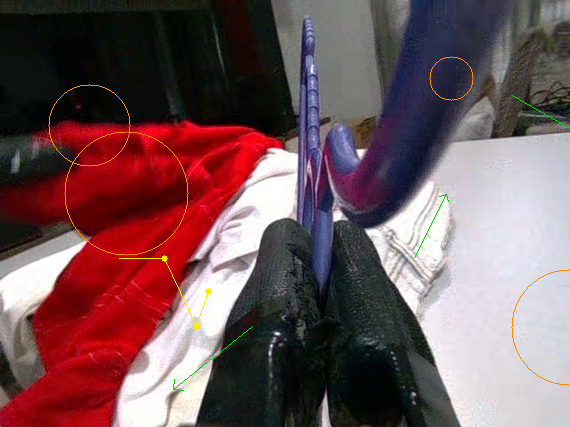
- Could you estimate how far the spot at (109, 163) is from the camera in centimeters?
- I'd say 31.6 cm.
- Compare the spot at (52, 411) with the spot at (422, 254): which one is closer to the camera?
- The nearer one is the spot at (52, 411).
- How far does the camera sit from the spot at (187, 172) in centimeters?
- 34.4 cm, roughly.
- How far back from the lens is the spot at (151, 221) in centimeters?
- The depth is 33.4 cm.
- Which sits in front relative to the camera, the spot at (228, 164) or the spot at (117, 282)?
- The spot at (117, 282) is closer.
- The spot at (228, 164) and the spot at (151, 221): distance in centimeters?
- Close to 8.7 cm.
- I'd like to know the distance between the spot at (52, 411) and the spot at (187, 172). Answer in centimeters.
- That's roughly 20.9 cm.
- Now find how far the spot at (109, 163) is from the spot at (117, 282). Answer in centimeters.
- Straight line: 10.3 cm.
